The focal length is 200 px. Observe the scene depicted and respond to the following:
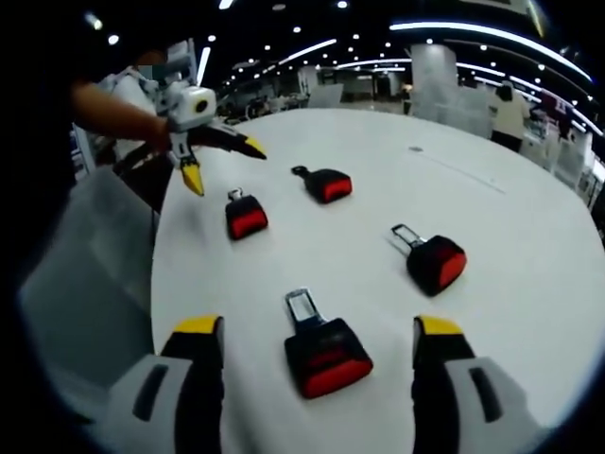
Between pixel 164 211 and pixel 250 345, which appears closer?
pixel 250 345

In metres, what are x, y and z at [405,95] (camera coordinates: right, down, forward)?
(2.655, -3.793, 4.124)

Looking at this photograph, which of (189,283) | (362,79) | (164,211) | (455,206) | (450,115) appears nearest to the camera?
(189,283)

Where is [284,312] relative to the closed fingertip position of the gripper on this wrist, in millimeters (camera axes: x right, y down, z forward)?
(-26, 8, 35)

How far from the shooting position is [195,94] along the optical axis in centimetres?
20.8

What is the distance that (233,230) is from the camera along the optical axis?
234 mm

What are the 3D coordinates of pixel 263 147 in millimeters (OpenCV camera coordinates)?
(-151, -273, 595)

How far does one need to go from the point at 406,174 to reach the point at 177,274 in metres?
0.40

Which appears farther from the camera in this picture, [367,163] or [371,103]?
[371,103]

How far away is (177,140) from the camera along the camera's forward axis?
0.774ft

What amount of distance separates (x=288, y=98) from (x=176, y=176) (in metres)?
5.47

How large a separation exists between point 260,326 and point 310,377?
0.07 m

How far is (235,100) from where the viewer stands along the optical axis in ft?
16.16

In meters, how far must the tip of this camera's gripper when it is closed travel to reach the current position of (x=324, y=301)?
0.04

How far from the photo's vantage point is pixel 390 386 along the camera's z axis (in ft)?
0.32

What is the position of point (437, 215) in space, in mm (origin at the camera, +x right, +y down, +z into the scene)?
(170, -21, 226)

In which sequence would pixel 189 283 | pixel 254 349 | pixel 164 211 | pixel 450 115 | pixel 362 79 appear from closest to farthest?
pixel 254 349
pixel 189 283
pixel 164 211
pixel 450 115
pixel 362 79

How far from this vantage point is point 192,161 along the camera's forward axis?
0.786ft

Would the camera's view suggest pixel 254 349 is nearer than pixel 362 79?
Yes

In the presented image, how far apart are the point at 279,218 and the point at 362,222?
0.362 feet

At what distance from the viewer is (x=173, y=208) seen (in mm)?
363

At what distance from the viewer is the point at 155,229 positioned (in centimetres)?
32.9

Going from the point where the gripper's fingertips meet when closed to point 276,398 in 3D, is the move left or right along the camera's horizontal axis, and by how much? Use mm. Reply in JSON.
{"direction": "left", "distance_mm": 28}

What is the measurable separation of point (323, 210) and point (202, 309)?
7.59 inches

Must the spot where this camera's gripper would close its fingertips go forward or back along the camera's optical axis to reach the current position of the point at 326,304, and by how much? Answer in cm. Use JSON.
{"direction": "forward", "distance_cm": 3.6}

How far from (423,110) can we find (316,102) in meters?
0.97

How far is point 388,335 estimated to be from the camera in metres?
0.13
